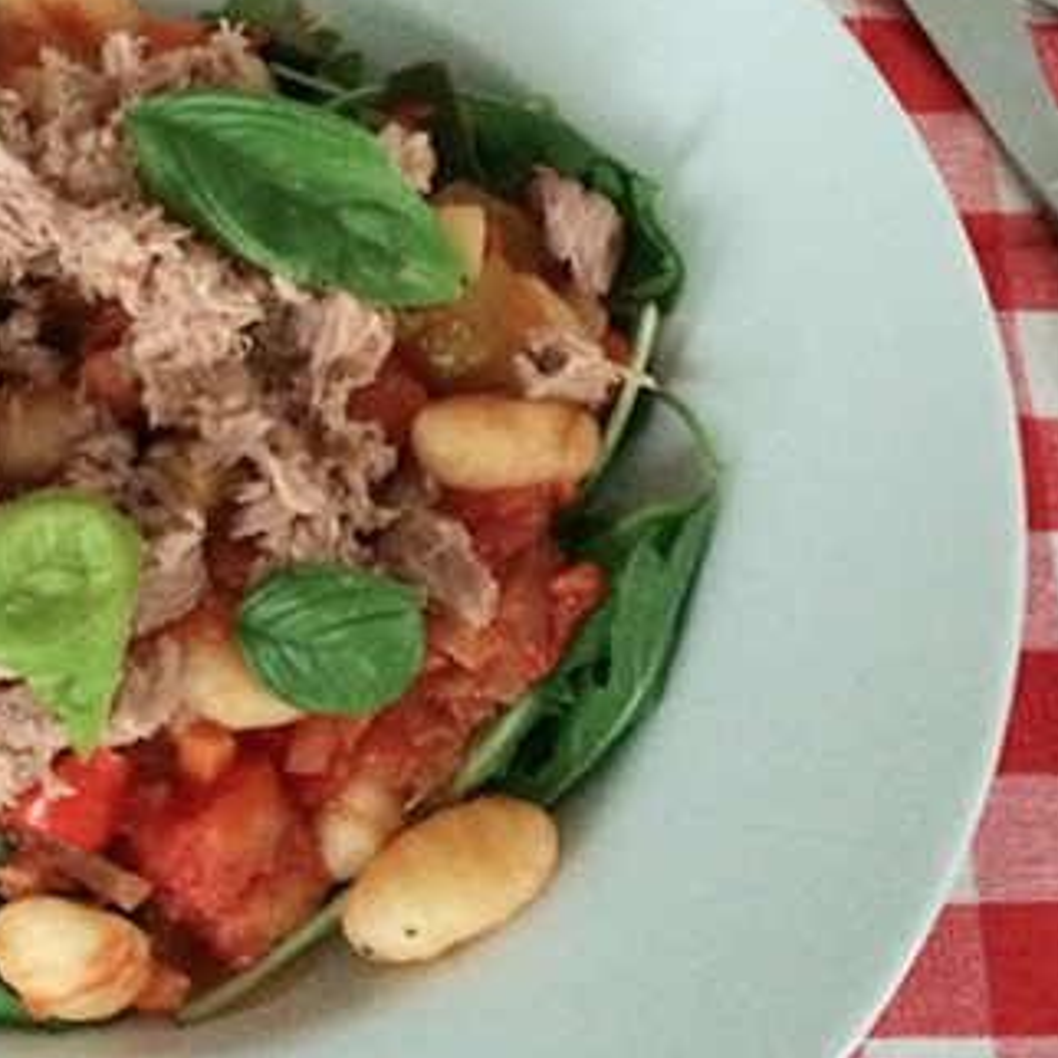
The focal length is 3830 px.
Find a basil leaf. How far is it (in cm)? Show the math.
Pixel: (290, 192)
Edge pixels: (126, 110), (458, 280)
Size in the image = sqrt((458 - 126)^2 + (280 - 110)^2) = 373 px
True size: about 5.4 cm
Depth = focal length * true size / size in the image = 3830 * 5.4 / 373 = 55.4 cm
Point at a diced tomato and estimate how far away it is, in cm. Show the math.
Pixel: (231, 859)
Edge pixels: (165, 790), (294, 928)
Size in the image = sqrt((294 - 165)^2 + (928 - 790)^2) = 189 px
True size: about 2.8 cm
Depth = focal length * true size / size in the image = 3830 * 2.8 / 189 = 56.7 cm
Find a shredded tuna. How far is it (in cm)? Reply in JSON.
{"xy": [31, 734], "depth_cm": 54.7}
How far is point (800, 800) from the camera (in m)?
0.545
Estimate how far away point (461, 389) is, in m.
0.582
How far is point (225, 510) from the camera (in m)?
0.562
